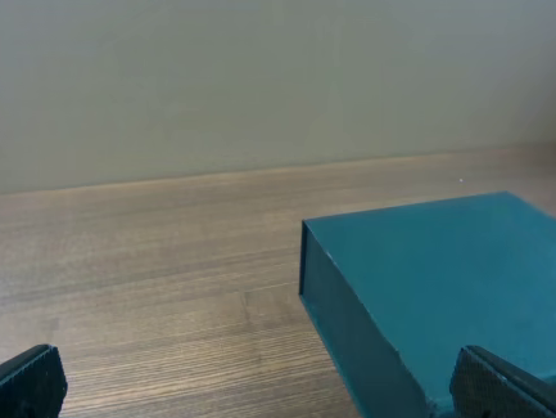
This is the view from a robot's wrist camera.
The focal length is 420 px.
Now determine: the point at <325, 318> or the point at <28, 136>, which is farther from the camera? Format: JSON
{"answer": "point at <28, 136>"}
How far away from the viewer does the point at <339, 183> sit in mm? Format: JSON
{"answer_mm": 595}
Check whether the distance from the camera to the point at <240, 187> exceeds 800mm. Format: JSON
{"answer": false}
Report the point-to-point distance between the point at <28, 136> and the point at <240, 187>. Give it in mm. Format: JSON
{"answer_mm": 289}
